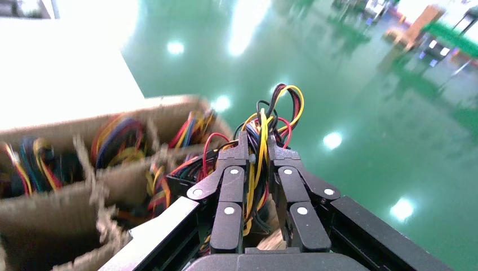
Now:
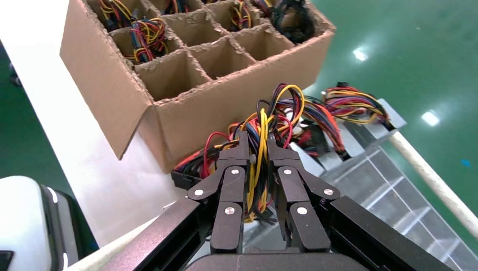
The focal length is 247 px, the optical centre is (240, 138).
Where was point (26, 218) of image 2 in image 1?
out of view
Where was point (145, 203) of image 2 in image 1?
out of view
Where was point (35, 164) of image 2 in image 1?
out of view
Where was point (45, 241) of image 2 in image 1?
out of view
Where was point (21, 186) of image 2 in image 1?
out of view
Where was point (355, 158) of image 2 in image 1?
out of view
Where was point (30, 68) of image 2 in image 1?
out of view
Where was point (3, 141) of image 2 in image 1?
out of view
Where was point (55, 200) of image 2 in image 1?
out of view
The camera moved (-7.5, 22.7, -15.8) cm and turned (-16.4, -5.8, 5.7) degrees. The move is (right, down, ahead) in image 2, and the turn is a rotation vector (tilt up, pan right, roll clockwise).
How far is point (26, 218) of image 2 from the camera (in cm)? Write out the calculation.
Same point in image 1: out of view, so can't triangulate
Depth ≈ 73.2 cm
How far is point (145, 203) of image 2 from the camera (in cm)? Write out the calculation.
Same point in image 1: out of view, so can't triangulate
Depth ≈ 48.5 cm
